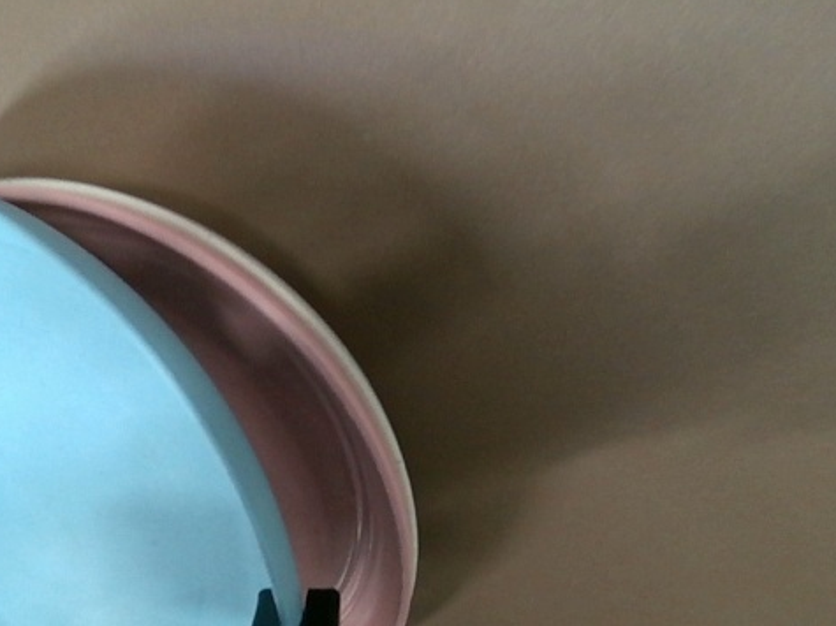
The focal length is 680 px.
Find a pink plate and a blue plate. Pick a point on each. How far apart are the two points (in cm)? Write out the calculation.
Pink plate: pixel (342, 479), depth ≈ 18.2 cm
Blue plate: pixel (7, 496), depth ≈ 18.2 cm
Offset in the image plane ≈ 9.0 cm
Depth offset = 18.2 - 18.2 = 0.0 cm
Distance = sqrt(offset in the image plane^2 + depth offset^2) = sqrt(9.0^2 + 0.0^2) = 9.0 cm
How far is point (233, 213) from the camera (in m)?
0.184
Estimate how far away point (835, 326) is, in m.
0.155
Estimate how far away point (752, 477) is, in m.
0.177
